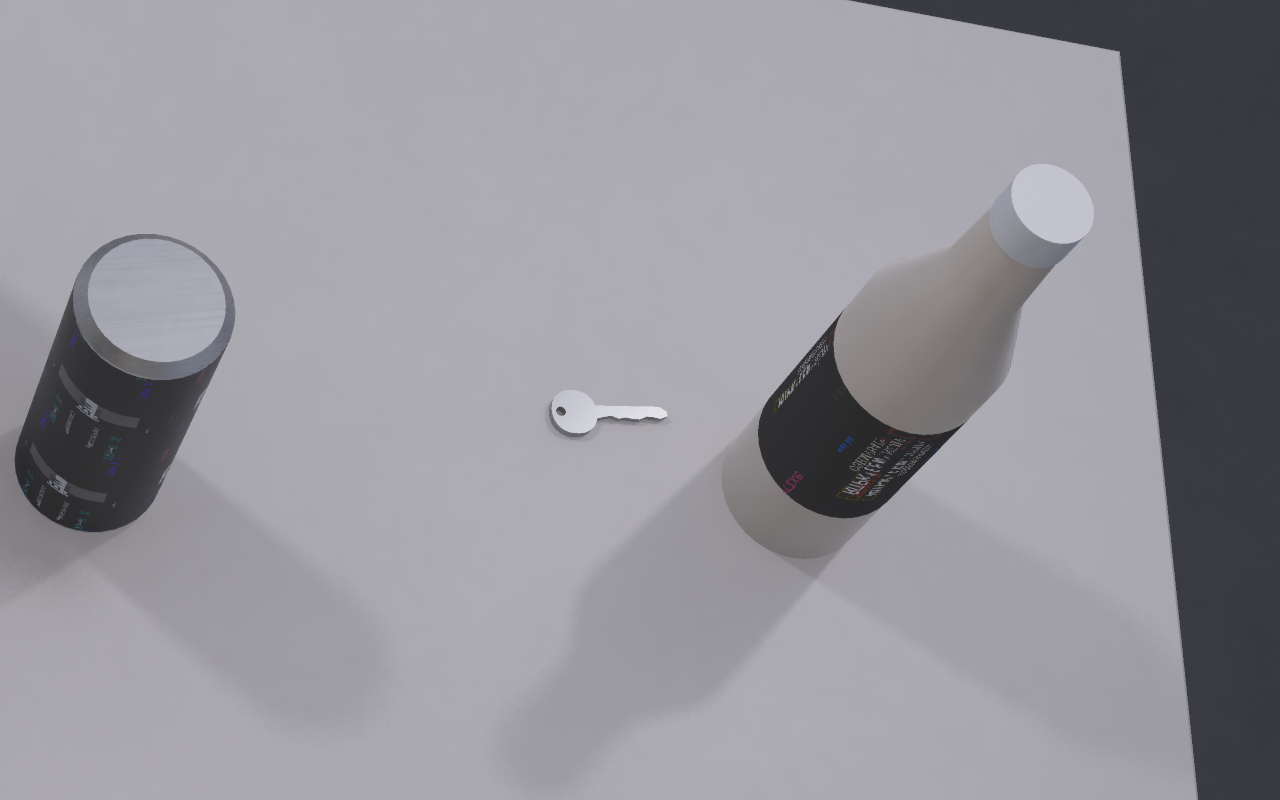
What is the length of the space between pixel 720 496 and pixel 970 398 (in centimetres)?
14.8

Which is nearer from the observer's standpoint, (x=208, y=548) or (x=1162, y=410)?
(x=208, y=548)

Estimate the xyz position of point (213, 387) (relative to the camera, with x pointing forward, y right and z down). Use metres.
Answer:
(1.104, -0.159, -0.005)

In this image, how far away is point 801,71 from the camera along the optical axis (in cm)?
126.2

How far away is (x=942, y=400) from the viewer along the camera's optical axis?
1.037m

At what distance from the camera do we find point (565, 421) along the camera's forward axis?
114.4 cm

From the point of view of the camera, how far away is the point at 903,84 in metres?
1.277

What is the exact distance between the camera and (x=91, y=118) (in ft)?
3.730

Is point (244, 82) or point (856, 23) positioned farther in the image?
point (856, 23)

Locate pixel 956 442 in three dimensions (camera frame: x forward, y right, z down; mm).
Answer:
(1205, 129, 17)

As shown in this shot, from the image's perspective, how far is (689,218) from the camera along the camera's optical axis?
3.967 feet

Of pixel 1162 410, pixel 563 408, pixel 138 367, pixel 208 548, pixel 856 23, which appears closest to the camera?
pixel 138 367

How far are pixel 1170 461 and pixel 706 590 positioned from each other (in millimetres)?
1057

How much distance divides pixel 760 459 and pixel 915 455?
0.237 ft

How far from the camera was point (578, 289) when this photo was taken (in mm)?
1176

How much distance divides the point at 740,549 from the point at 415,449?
0.133 m

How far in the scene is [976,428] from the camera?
1211mm
